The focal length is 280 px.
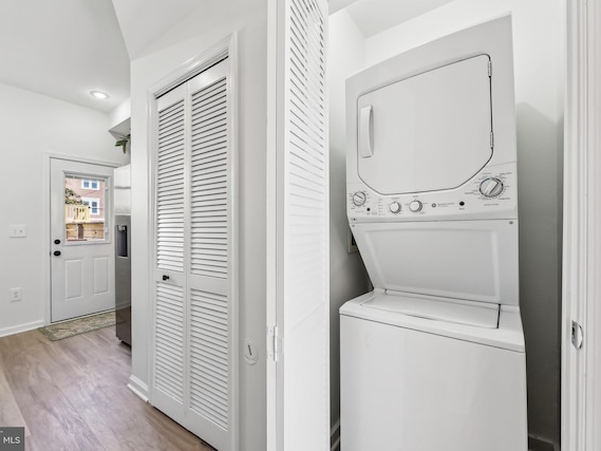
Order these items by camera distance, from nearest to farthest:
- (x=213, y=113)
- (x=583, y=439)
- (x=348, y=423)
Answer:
(x=583, y=439) → (x=348, y=423) → (x=213, y=113)

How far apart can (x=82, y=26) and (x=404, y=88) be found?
2.59m

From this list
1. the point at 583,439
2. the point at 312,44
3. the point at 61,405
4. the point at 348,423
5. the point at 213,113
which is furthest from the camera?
the point at 61,405

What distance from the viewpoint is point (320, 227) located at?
1.12m

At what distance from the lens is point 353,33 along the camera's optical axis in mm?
1818

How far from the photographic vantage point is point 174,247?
174 cm

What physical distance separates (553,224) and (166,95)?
237cm

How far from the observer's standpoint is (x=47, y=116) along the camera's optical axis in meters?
3.22

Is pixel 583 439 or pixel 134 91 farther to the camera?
pixel 134 91

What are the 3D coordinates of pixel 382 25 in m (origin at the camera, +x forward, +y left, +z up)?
(1.90, -0.55, 1.34)

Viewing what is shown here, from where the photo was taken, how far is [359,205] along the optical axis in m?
1.38

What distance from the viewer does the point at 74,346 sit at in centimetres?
269

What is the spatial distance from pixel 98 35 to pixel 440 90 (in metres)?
2.74

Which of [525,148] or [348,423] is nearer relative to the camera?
[348,423]

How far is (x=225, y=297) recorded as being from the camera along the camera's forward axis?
145 centimetres

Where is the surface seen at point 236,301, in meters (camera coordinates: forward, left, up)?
(1.35, 0.32, -0.37)

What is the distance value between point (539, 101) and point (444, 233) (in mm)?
955

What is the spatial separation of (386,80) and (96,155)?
3994 millimetres

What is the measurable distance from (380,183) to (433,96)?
1.34 ft

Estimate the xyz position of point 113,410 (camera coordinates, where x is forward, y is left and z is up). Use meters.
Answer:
(1.79, 1.24, -1.22)

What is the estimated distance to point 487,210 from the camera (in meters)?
1.09

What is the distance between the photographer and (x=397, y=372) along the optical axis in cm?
112

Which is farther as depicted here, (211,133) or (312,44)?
(211,133)
